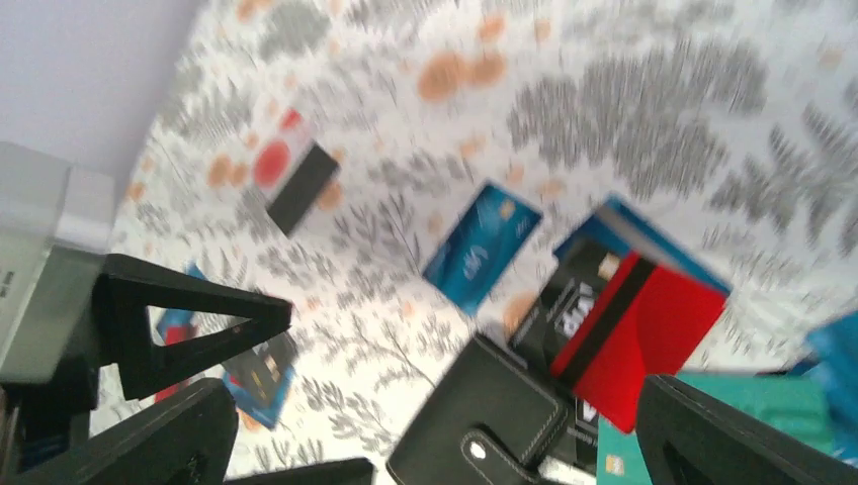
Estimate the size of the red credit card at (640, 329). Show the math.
Real size ≈ 8.7 cm
Opposite edges: (589, 402), (680, 274)
Size in the image = √((680 - 589)² + (402 - 274)²) = 157 px
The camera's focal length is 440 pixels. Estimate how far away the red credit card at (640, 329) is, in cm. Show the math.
Depth = focal length · real size / size in the image = 440 · 8.7 / 157 = 24.4 cm
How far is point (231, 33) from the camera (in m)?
0.567
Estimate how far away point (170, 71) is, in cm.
65.1
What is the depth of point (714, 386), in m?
0.216
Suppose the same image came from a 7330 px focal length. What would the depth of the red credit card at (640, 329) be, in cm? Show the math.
Depth = focal length · real size / size in the image = 7330 · 8.7 / 157 = 406.2 cm
